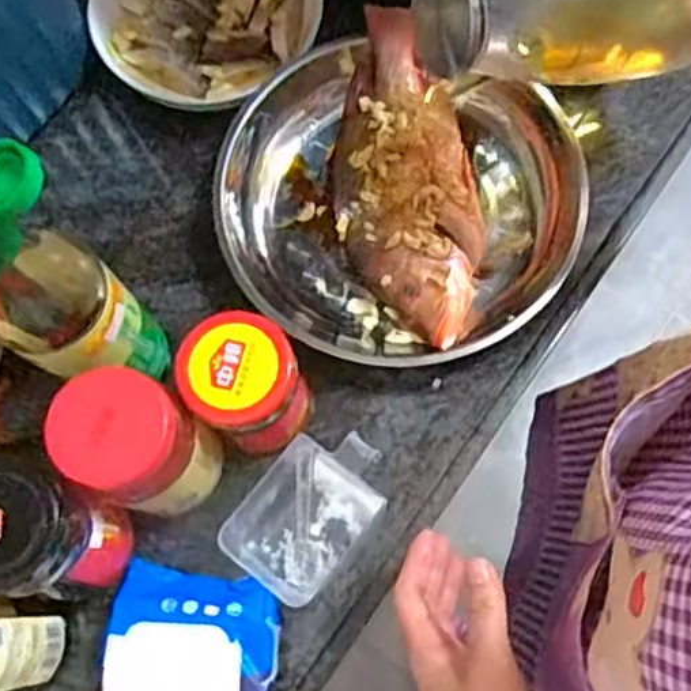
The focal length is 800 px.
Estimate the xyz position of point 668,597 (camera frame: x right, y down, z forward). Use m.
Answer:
(0.117, 0.091, 0.278)

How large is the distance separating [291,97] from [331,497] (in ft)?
0.988

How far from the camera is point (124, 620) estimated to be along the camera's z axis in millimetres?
487

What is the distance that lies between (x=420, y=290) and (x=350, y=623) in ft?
0.729

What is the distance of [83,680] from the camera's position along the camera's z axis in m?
0.515

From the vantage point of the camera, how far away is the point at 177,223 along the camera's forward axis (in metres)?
0.603

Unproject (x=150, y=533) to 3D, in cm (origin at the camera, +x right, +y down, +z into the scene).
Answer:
(-12.5, 12.4, 52.9)

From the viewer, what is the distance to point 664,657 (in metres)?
0.274

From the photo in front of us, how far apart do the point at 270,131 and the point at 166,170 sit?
8.3 cm

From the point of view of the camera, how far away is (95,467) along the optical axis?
0.423 meters

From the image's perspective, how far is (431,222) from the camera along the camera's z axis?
545 millimetres

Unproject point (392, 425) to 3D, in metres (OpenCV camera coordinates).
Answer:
(0.033, 0.055, 0.541)

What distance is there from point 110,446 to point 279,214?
0.244 m

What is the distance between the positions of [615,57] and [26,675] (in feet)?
1.671

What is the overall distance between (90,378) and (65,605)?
0.182 meters

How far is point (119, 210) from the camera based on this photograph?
0.608m

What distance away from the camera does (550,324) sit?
1.829 feet

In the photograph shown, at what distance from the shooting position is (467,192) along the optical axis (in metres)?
0.564
